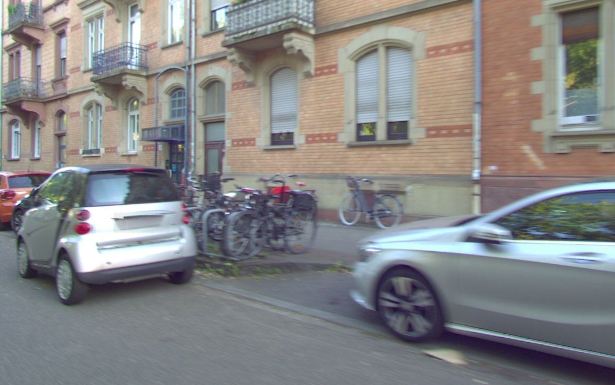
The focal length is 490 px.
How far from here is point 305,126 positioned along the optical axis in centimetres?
1243

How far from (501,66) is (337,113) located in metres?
3.96

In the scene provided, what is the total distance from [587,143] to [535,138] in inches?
33.7

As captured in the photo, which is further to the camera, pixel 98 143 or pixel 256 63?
pixel 98 143

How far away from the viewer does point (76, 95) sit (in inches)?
841

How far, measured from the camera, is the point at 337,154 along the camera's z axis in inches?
465

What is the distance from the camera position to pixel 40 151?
79.5 ft

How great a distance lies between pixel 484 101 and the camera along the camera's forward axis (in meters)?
9.40

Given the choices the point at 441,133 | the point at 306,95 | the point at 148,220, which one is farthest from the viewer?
the point at 306,95

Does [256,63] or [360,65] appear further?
[256,63]

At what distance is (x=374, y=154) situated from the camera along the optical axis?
1110 cm

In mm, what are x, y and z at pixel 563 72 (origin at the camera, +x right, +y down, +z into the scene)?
(4604, -2101, 8671)

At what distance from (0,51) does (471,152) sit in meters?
29.1

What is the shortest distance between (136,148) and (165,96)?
2.49 meters

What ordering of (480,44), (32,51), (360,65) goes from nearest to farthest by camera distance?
1. (480,44)
2. (360,65)
3. (32,51)

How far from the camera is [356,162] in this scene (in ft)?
37.6

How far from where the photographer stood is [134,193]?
572 cm

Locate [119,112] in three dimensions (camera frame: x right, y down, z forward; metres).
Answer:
(-7.42, -3.07, 18.92)

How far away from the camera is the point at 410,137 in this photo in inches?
421

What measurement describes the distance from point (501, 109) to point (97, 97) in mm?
16702

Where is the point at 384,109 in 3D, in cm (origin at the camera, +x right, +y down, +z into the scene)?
(175, -184, 1102)

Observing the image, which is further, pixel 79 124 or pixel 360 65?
pixel 79 124

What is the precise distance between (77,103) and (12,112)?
605cm
